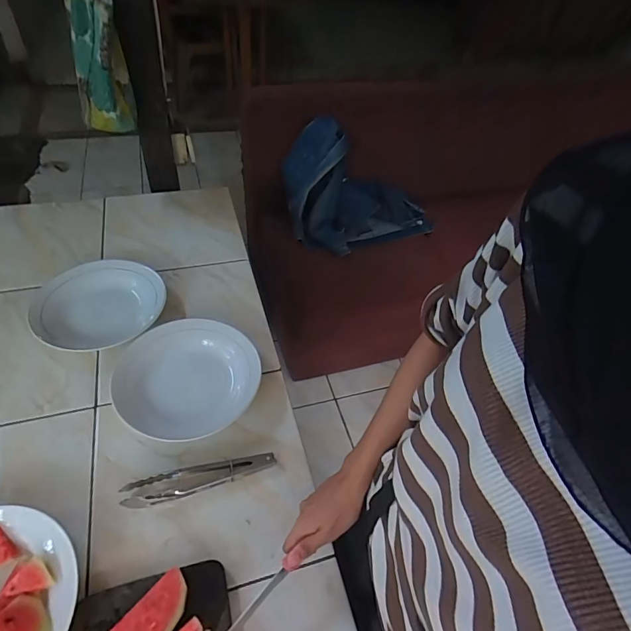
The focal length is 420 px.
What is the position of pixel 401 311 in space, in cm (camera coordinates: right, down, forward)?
(26.4, -1.3, 129.3)

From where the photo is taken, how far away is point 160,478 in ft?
1.899

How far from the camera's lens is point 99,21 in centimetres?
74.8

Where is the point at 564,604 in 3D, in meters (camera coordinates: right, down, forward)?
(0.108, 0.125, 0.182)

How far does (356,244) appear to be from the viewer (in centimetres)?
149.2

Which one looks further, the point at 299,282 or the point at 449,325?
the point at 299,282

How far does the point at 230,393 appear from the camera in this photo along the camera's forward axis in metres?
0.679

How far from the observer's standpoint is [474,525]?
0.241 meters

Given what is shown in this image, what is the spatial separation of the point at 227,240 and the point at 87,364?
1.332 feet

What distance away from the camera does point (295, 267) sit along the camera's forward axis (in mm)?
1516

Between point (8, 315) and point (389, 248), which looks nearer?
point (8, 315)

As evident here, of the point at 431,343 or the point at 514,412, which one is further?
the point at 431,343

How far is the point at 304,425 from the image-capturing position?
4.770 ft

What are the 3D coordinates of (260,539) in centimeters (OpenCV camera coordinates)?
(-7.3, 29.8, 55.9)

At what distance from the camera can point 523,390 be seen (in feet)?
0.755

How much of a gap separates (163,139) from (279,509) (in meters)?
0.894

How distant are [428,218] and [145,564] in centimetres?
136.7

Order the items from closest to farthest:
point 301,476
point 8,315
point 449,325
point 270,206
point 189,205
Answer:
point 449,325
point 301,476
point 8,315
point 189,205
point 270,206

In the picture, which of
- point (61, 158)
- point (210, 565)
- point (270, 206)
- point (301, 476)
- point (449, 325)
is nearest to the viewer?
point (449, 325)

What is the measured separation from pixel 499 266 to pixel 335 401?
1.206 meters

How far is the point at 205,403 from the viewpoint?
66.7 centimetres

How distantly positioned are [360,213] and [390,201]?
0.145 metres

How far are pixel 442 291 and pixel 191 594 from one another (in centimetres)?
45.6
